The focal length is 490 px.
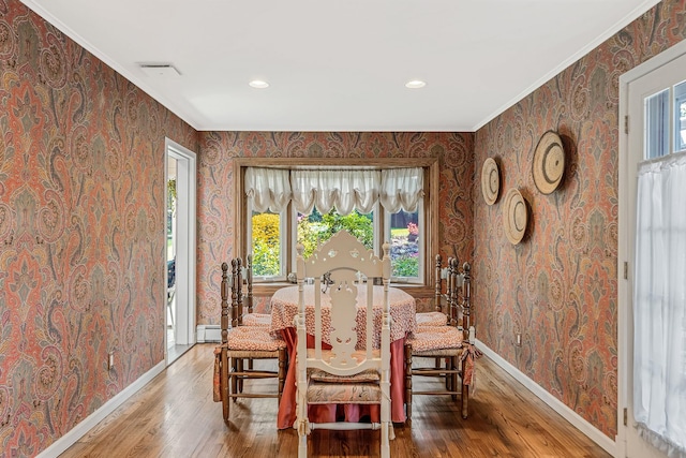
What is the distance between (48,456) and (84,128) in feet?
6.42

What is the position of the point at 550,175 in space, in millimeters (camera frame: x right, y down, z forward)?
(1546, -400, 3631)

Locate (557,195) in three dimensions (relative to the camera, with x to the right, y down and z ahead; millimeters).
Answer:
(1577, -244, 3574)

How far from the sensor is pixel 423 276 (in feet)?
19.5

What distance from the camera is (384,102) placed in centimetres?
450

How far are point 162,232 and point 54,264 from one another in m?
1.83

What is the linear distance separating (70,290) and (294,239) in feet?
11.0

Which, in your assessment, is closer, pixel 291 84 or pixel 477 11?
pixel 477 11

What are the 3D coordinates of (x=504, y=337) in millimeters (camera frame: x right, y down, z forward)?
(1546, 1038, 4668)

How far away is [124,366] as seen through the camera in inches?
146

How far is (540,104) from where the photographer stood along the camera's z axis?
3.88 metres

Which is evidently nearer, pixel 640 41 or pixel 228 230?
pixel 640 41

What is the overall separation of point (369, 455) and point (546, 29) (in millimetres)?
2700

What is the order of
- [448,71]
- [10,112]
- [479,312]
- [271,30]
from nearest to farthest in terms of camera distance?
1. [10,112]
2. [271,30]
3. [448,71]
4. [479,312]

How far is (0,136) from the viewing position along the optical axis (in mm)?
2324

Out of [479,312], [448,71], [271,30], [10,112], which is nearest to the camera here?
[10,112]

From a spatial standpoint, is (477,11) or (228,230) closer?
(477,11)

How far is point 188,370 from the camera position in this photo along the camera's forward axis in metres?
4.53

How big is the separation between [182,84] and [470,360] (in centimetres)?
307

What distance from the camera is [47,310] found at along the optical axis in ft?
8.86

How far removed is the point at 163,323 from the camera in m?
4.56

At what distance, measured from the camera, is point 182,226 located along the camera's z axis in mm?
5523

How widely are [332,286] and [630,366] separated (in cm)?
169
